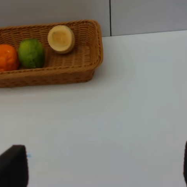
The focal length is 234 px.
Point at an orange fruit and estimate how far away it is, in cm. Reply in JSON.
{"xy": [2, 58], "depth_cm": 51.9}
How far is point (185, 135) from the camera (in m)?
0.432
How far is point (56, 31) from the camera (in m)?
0.566
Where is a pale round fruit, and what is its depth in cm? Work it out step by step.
Pixel: (61, 38)
Opposite edges: (61, 25), (61, 53)
Apparent span = 53 - 25 = 28 px
Real span: about 6.6 cm
Depth = focal length * real span / apparent span = 234 * 6.6 / 28 = 55.2 cm
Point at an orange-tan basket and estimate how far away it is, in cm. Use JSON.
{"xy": [71, 71], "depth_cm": 48.4}
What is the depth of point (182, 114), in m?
0.464
